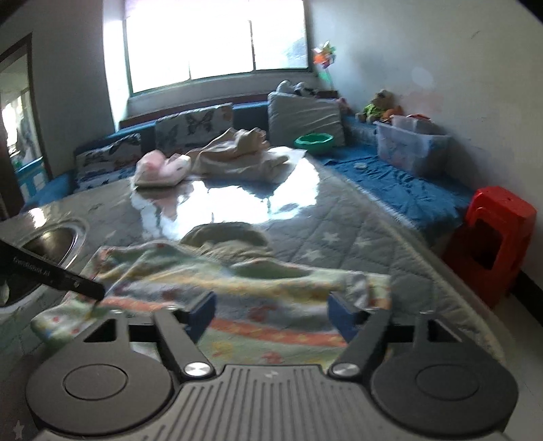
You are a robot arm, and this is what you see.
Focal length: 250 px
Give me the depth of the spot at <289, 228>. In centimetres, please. 32.0 cm
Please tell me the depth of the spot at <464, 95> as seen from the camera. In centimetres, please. 93.9 cm
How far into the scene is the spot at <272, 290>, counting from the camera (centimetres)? 20.4 cm
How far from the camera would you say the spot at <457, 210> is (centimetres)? 91.5 cm
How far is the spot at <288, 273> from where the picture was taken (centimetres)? 22.2 cm
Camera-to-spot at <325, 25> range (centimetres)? 192.8 cm
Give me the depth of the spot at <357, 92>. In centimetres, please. 188.4 cm
